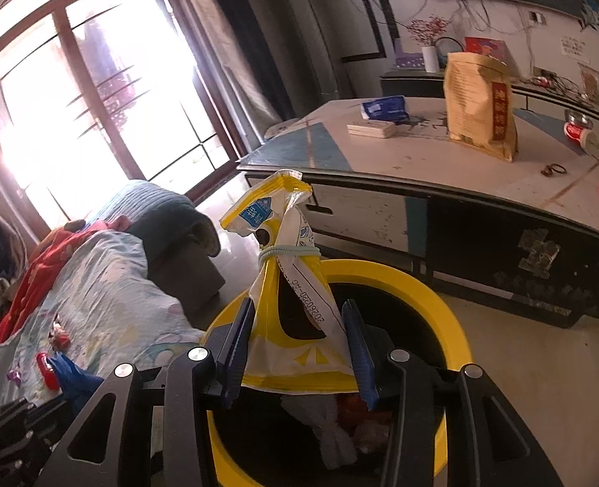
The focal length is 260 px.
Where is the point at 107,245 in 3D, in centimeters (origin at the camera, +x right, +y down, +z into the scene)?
(-43.1, 0.4, 45.7)

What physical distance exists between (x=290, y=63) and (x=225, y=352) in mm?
2303

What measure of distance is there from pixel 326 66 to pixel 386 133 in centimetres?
155.5

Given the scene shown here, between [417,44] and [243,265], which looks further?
[417,44]

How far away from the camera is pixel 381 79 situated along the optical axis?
1.443 metres

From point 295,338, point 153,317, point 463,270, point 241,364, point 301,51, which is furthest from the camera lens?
point 301,51

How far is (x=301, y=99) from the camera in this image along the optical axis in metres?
1.962

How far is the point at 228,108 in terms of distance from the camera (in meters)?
1.784

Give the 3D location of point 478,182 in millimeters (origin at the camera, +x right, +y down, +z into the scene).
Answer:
(375, -127, 430)

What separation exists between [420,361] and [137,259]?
542mm

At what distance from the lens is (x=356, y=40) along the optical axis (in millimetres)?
1645

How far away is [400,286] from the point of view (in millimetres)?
247

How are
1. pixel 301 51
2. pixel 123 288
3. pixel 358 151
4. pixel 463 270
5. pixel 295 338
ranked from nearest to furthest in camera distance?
1. pixel 295 338
2. pixel 123 288
3. pixel 463 270
4. pixel 358 151
5. pixel 301 51

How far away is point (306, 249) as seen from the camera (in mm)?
116

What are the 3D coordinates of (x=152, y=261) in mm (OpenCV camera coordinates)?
(-500, 63, 771)

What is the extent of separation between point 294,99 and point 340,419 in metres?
2.189

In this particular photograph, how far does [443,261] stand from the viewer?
0.597m

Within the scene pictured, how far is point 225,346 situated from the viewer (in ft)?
0.272

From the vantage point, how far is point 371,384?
6.9 centimetres

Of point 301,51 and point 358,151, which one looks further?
point 301,51

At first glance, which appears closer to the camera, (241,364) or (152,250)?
(241,364)

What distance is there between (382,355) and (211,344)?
62mm

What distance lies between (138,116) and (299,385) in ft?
6.632
